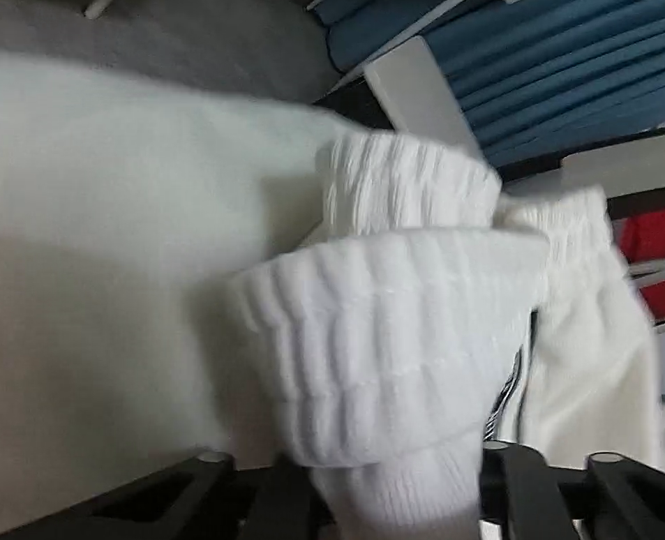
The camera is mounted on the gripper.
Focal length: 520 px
Query: What is the direct line distance between the spot at (593,35) and the spot at (649,196), in meters?
Result: 0.70
Query: Which is the closer of the two, the spot at (649,196) or the spot at (634,78)?
Result: spot at (649,196)
Query: Which is at a greater distance from the camera, the spot at (593,35) or the spot at (335,16)?
Result: spot at (335,16)
